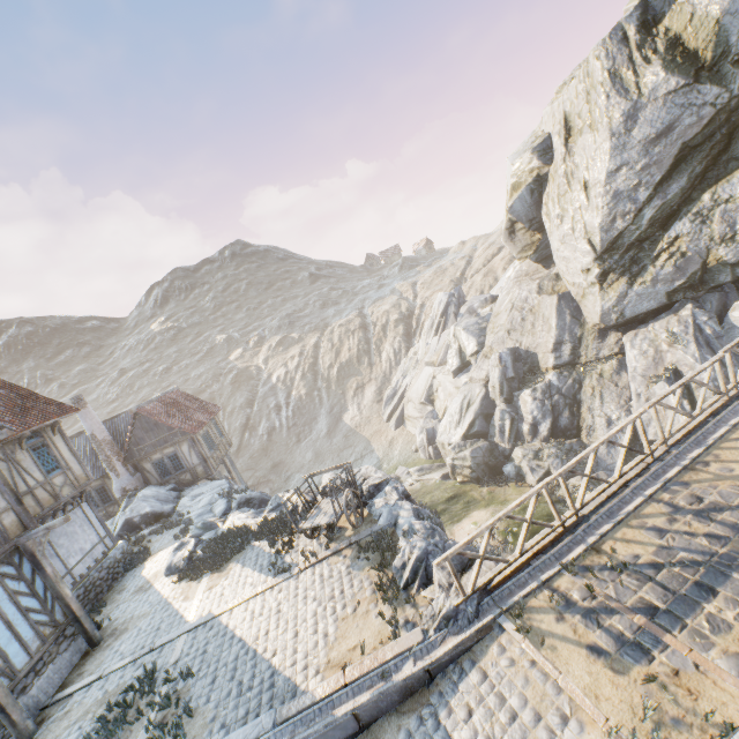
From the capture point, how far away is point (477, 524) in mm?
20281

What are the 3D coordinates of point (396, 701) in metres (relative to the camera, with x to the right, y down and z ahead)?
(0.47, 5.78, 6.43)

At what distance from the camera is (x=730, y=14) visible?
14242mm

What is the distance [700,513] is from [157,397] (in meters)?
28.5

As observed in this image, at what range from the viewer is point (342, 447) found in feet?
142

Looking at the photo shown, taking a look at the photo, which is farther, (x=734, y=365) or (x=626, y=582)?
(x=734, y=365)

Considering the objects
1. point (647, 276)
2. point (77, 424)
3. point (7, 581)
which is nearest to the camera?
point (7, 581)

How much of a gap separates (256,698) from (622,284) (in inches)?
922

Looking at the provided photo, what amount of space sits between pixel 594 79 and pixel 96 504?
37664 mm

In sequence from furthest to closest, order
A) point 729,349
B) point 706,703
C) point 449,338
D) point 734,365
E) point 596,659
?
point 449,338
point 734,365
point 729,349
point 596,659
point 706,703

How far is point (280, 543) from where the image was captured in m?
12.6

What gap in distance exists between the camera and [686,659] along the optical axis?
499 cm

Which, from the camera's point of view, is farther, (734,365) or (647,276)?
(647,276)

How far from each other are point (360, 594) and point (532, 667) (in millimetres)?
4143

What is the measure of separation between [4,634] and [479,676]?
1217cm

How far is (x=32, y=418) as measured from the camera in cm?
1421

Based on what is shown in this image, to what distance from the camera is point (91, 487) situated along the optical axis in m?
23.7

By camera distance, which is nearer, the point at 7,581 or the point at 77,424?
the point at 7,581

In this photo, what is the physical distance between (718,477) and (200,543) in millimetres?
15826

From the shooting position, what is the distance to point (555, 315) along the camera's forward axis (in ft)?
83.9

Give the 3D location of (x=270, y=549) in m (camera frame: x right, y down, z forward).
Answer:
(-3.33, 6.06, 12.46)

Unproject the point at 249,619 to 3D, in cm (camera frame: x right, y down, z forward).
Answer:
(-311, 650, 961)

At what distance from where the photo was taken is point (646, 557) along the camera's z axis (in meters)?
6.56
